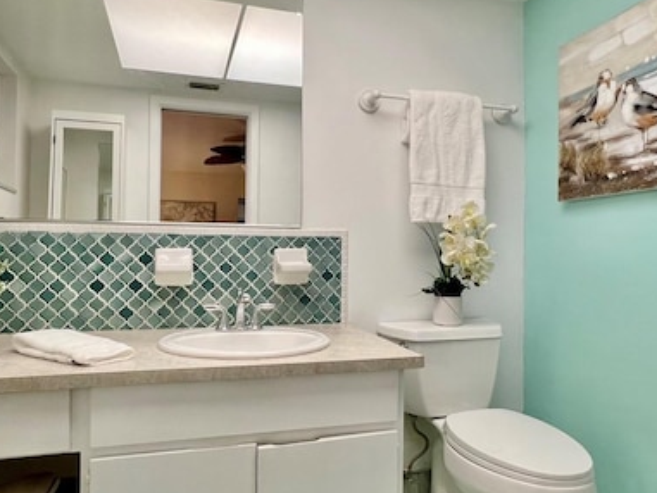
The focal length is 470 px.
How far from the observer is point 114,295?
1.53 metres

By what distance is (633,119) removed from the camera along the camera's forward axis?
1553 mm

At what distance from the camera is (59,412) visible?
3.33 feet

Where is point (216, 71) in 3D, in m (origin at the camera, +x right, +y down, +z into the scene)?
(-0.41, -0.63, 1.66)

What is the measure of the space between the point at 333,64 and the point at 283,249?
74 centimetres

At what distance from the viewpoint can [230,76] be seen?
1.68 metres

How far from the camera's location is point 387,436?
49.3 inches

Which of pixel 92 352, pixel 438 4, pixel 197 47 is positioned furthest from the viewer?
pixel 438 4

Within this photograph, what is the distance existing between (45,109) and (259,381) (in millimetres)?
1144

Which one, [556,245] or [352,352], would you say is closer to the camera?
[352,352]

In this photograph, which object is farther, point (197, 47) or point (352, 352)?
point (197, 47)

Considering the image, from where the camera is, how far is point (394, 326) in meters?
1.73

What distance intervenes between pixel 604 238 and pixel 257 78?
1363mm

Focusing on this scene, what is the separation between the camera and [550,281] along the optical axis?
75.9 inches

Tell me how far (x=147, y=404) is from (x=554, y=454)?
1107 millimetres

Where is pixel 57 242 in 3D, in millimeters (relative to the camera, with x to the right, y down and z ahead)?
(-890, -14, 1487)

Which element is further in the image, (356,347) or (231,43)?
(231,43)

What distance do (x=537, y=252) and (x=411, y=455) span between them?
98cm

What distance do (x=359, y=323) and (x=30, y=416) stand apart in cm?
113

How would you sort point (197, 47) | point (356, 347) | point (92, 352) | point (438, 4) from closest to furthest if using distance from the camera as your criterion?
point (92, 352) < point (356, 347) < point (197, 47) < point (438, 4)

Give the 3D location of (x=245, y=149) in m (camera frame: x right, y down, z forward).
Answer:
(-0.31, -0.35, 1.69)

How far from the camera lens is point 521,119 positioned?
6.75 ft

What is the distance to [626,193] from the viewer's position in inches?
63.1
